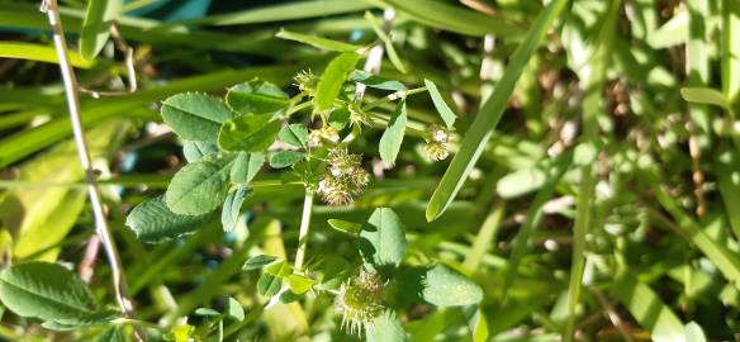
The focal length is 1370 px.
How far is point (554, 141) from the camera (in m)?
0.363
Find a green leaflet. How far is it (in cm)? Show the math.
Position in the image: (318, 42)
Opposite edges: (275, 34), (360, 48)
Span in pixels = √((360 − 275)² + (48 − 34)²) = 86 px
Real span ≈ 1.7 cm
Distance from the camera = focal length × real span ÷ span in pixels = 1370 × 1.7 ÷ 86 = 27.1 cm
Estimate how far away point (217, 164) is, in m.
0.244
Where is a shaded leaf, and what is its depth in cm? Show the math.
Position in the image: (161, 221)
Opposite edges: (126, 219), (205, 223)
Span in pixels = √((205 − 126)² + (223 − 219)²) = 79 px
Real span ≈ 1.5 cm
Distance from the camera = focal length × real span ÷ span in pixels = 1370 × 1.5 ÷ 79 = 26.0 cm
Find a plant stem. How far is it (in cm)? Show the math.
Position in the image: (304, 229)
Opposite edges: (298, 270), (309, 189)
Span in pixels = √((309 − 298)² + (270 − 189)²) = 82 px
Real span ≈ 1.5 cm
Distance from the camera = focal length × real span ÷ span in pixels = 1370 × 1.5 ÷ 82 = 25.1 cm
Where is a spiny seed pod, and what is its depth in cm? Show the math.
Position in the image: (360, 302)
Opposite edges: (350, 332), (371, 272)
Span in pixels = √((371 − 350)² + (332 − 272)²) = 64 px
Real span ≈ 1.1 cm
Distance from the camera = focal length × real span ÷ span in pixels = 1370 × 1.1 ÷ 64 = 23.5 cm
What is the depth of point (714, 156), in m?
0.346
